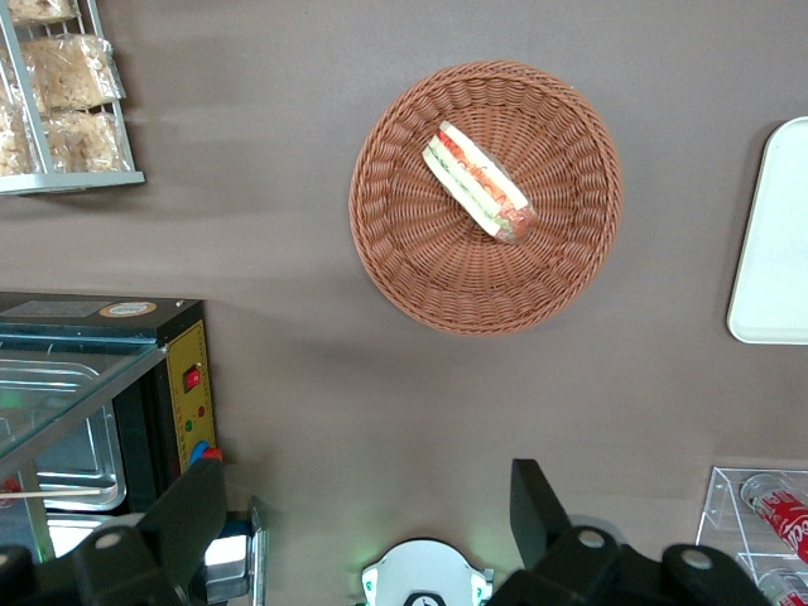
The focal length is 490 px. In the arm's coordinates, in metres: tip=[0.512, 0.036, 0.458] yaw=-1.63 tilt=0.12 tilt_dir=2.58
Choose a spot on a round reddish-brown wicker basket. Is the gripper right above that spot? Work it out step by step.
Round reddish-brown wicker basket: at (405, 254)
Spot straight below the gripper: (415, 255)
Offset right in the image: about -0.012 m
Offset up in the image: about 0.001 m
Image right, in the arm's axes = (cos(yaw), sin(yaw)) = (cos(-1.63), sin(-1.63)) = (-0.059, -0.998)
Image up, in the arm's axes = (-sin(yaw), cos(yaw)) = (0.998, -0.059)
Move = offset right * image right + offset up * image up = -0.012 * (-0.059, -0.998) + 0.001 * (0.998, -0.059) = (0.002, 0.012) m
Goal = tip + move = (0.512, 0.036) + (0.002, 0.012) = (0.514, 0.048) m
Length of the move = sqrt(0.002^2 + 0.012^2) = 0.012 m
Lined up (within 0.02 m)? 0.012 < 0.02, so yes
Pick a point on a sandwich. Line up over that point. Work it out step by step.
Sandwich: at (476, 182)
Spot straight below the gripper: (415, 255)
Offset right in the image: about 0.063 m
Offset up in the image: about 0.087 m
Image right, in the arm's axes = (cos(yaw), sin(yaw)) = (cos(-1.63), sin(-1.63)) = (-0.059, -0.998)
Image up, in the arm's axes = (-sin(yaw), cos(yaw)) = (0.998, -0.059)
Move = offset right * image right + offset up * image up = 0.063 * (-0.059, -0.998) + 0.087 * (0.998, -0.059) = (0.083, -0.068) m
Goal = tip + move = (0.512, 0.036) + (0.083, -0.068) = (0.595, -0.032) m
Length of the move = sqrt(0.083^2 + (-0.068)^2) = 0.107 m
Lined up before the move (within 0.02 m)? 0.107 >= 0.02, so no
